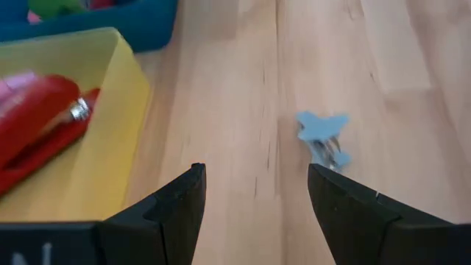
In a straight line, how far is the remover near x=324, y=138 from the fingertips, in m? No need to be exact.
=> 0.07 m.
